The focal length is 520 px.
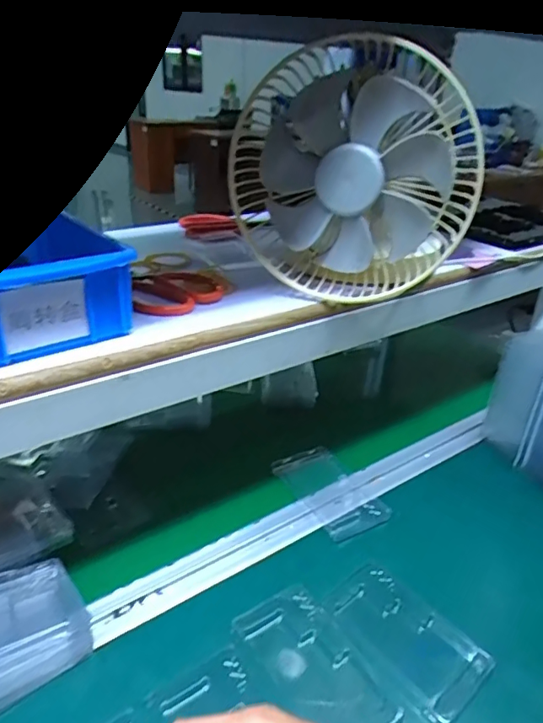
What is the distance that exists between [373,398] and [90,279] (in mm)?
779

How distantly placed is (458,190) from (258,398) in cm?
37.5

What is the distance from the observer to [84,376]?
0.35 metres

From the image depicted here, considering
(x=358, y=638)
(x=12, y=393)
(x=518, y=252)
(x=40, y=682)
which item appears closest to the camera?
(x=12, y=393)

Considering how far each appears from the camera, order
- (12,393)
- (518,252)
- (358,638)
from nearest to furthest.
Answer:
(12,393)
(358,638)
(518,252)

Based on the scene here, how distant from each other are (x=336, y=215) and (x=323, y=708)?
1.240 ft

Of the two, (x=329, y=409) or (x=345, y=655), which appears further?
(x=329, y=409)

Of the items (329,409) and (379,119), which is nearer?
(379,119)

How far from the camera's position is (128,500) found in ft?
1.81

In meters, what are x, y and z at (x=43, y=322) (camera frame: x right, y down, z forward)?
(-0.150, -0.026, 0.340)

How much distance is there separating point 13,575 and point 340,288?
372mm

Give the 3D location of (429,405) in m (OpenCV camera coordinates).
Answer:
(0.310, 0.087, 1.016)

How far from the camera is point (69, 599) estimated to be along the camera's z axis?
399 millimetres

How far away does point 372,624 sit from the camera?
437 mm

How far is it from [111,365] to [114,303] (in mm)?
44

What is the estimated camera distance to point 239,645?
1.324 ft

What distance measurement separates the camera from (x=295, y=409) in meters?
0.72

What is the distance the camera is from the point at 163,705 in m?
0.36

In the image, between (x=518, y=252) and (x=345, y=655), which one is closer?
(x=345, y=655)

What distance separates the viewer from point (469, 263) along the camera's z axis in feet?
1.90

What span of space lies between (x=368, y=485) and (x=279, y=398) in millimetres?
181

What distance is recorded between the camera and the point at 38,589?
16.34 inches

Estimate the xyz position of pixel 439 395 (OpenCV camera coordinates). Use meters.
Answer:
(0.323, 0.066, 0.993)
